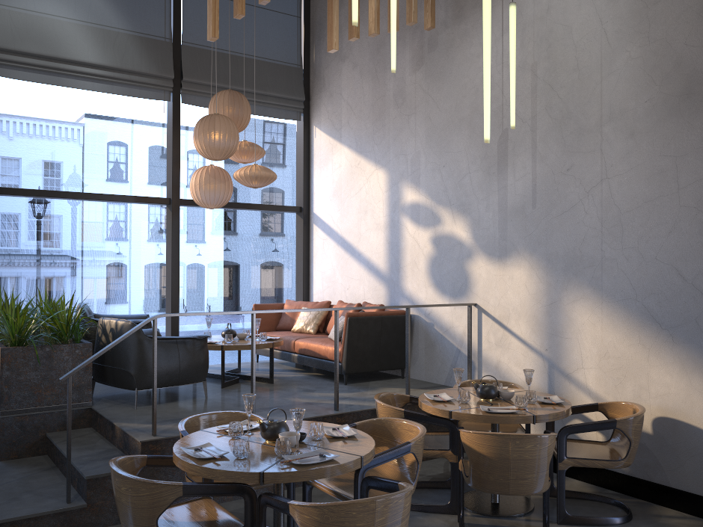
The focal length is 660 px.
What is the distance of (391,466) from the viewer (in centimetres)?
416

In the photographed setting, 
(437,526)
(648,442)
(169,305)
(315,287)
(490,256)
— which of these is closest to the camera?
(437,526)

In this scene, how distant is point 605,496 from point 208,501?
2.97 metres

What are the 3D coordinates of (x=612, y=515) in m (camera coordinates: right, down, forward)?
(1.82, 1.76, 4.64)

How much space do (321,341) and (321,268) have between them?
68.8 inches

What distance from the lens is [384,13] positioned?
25.1 feet

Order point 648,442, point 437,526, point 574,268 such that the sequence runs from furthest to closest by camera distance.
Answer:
point 574,268 → point 648,442 → point 437,526

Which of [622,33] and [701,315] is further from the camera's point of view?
[622,33]

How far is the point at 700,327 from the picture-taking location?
4.62 m

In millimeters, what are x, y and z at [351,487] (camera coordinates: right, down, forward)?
(2, 1311, 3890)

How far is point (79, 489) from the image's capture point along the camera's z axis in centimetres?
448

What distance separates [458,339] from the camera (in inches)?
260

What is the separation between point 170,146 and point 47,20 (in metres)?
1.84

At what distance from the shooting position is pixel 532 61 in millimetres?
5866

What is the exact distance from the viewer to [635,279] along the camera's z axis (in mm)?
5032

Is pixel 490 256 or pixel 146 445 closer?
pixel 146 445

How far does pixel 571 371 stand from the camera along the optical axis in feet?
18.1

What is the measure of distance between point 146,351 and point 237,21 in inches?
189

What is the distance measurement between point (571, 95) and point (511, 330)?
210 cm

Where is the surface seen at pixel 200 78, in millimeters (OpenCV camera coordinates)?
(-1851, -2266, 8089)

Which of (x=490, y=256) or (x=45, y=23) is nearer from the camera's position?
(x=490, y=256)

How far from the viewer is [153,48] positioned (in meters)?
7.82

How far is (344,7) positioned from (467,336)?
4.55 metres
